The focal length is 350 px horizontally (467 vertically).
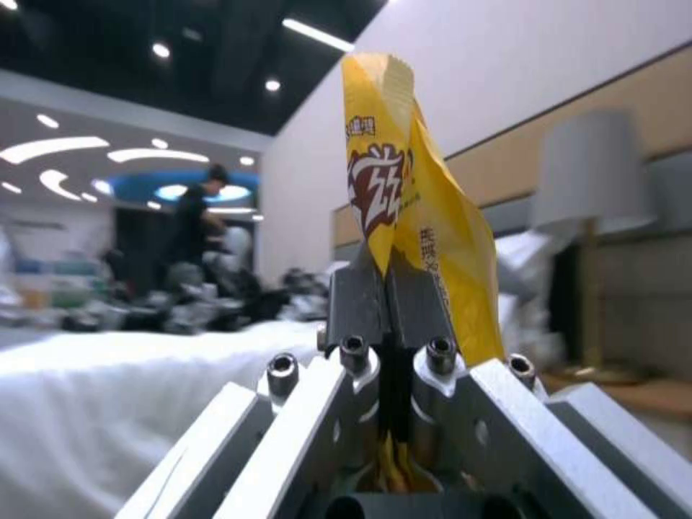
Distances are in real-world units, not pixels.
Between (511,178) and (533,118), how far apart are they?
15.9cm

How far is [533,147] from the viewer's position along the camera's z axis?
115.9 cm

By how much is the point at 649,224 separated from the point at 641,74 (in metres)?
0.312

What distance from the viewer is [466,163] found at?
1.364 meters

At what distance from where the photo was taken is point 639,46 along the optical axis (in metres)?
0.955

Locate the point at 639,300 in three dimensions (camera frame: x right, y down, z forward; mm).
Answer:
(812, 83, 964)

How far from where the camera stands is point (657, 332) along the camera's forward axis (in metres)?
0.932

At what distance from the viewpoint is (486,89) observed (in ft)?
4.343

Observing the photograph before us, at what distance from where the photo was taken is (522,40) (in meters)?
1.222

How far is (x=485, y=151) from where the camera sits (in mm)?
1302

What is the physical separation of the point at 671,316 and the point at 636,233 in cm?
18.4

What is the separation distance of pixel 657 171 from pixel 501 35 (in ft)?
2.083

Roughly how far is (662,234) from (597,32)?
0.476 m

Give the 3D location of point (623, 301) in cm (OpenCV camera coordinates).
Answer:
(78.7, 8.9, 99.1)

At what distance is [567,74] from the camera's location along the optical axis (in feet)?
3.582

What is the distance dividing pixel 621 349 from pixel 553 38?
75.3 centimetres

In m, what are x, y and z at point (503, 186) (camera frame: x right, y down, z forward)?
(0.551, -0.195, 1.232)

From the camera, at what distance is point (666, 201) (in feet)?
3.045
